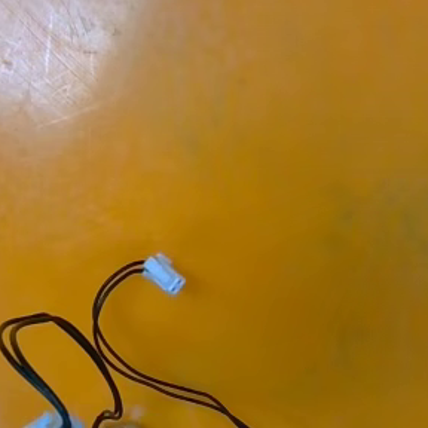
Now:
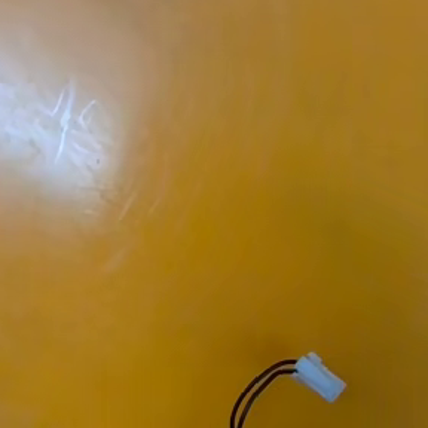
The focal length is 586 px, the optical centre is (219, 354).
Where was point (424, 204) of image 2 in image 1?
[260, 121]
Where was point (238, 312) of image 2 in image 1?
[97, 216]
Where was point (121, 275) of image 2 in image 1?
out of view
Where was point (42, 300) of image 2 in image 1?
out of view
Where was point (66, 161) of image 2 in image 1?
out of view
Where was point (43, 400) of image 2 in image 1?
out of view
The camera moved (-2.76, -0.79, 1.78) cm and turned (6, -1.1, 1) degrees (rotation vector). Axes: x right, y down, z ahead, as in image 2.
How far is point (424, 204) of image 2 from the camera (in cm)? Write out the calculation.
In image 1: (260, 121)
Lens distortion: small
With the camera's turn undone = (260, 121) rotated by (-6, 1.1, -1) degrees = (266, 188)
Shift in x = 266 - 424 = -158 px
Pixels from centre = 266 - 219 = 47 px
Depth = (focal length * move right - pixels from centre * move ahead) / shift = (586 * (-2.76) - 47 * 1.78) / (-158) = (-1617.36 - 83.66) / (-158) = -1701.02 / (-158) = 10.8 cm
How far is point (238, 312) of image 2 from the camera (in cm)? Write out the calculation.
In image 1: (97, 216)
Lens distortion: small
With the camera's turn undone = (97, 216) rotated by (-6, 1.1, -1) degrees = (109, 282)
Shift in x = 109 - 238 = -129 px
Pixels from centre = 109 - 219 = -110 px
Depth = (focal length * move right - pixels from centre * move ahead) / shift = (586 * (-2.76) - (-110) * 1.78) / (-129) = (-1617.36 - (-195.8)) / (-129) = -1421.56 / (-129) = 11.0 cm
